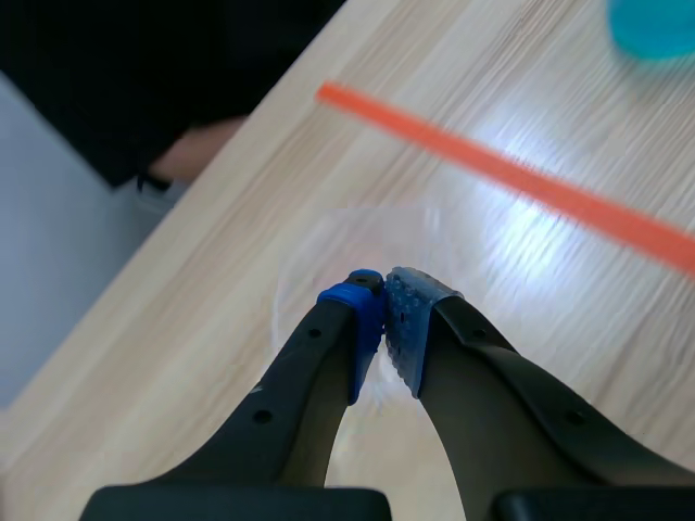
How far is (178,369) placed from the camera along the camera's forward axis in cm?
35.2

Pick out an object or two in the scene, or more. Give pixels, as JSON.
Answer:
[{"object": "empty beaker", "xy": [327, 232]}]

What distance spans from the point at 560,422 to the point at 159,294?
402mm

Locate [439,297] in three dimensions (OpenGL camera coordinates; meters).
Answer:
(0.021, -0.007, -0.100)

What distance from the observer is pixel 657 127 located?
0.245 meters

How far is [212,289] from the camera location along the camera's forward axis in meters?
0.371

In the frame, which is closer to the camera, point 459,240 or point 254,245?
point 459,240

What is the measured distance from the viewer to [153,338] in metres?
0.382

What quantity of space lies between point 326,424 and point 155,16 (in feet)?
1.838

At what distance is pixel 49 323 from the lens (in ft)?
2.027

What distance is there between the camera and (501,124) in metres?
0.298

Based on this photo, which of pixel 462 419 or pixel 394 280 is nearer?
pixel 462 419

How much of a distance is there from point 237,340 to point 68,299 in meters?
0.468

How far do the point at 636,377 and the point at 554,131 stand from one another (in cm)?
15.9

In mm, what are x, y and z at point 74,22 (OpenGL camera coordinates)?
(-292, 262, -447)

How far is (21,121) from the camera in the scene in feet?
2.119

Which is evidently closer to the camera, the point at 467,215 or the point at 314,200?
the point at 467,215

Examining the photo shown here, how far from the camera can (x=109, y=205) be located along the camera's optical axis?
750 mm
